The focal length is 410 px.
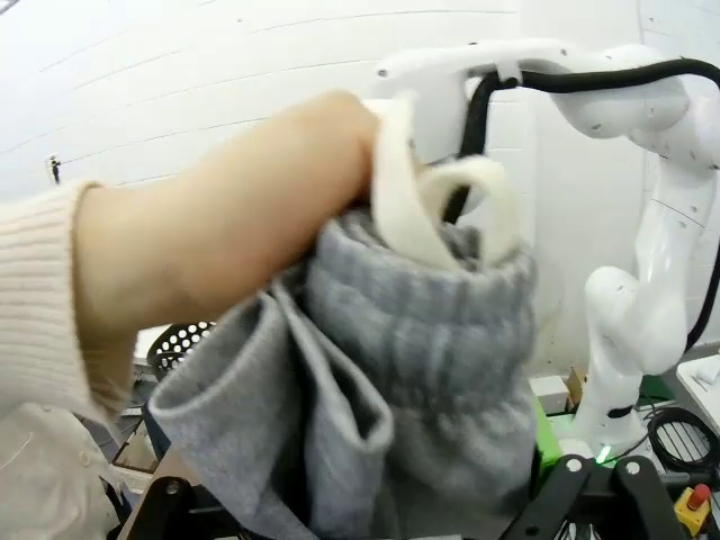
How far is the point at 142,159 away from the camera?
172.0 centimetres

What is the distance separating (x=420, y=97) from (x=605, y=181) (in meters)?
1.596

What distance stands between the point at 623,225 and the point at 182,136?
81.33 inches

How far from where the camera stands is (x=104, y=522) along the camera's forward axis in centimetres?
49.5

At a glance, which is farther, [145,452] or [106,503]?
[145,452]

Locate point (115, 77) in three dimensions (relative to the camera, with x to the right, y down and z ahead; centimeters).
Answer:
(-118.6, -97.1, 156.5)

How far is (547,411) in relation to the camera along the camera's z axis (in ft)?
5.109

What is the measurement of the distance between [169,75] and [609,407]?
1994mm

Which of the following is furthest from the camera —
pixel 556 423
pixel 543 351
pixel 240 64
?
pixel 543 351

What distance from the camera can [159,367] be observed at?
0.574m

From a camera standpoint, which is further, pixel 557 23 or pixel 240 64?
pixel 240 64

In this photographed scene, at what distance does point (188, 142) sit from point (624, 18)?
2039 millimetres

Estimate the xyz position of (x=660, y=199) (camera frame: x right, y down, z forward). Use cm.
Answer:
(44.0, -11.2, 47.0)

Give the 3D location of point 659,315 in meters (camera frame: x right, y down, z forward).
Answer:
(0.448, 0.058, 0.487)

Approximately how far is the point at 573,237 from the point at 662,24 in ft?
3.708

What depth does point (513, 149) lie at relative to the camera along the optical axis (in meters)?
1.567

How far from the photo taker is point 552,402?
1.548 m

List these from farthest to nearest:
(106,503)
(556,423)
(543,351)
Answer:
(543,351) > (556,423) > (106,503)

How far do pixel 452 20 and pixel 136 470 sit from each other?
2.362 meters

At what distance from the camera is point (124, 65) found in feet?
5.053

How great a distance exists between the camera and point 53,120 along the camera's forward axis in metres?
1.660

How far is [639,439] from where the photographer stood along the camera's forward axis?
65.0 centimetres

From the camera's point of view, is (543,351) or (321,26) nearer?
(321,26)
